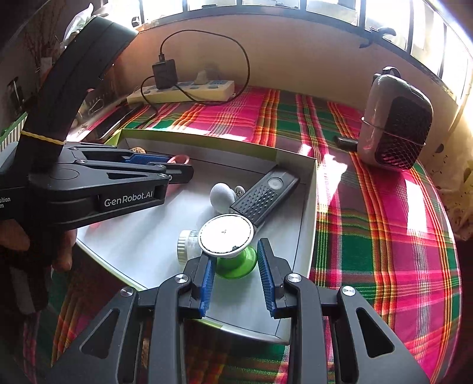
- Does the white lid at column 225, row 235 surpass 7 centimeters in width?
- no
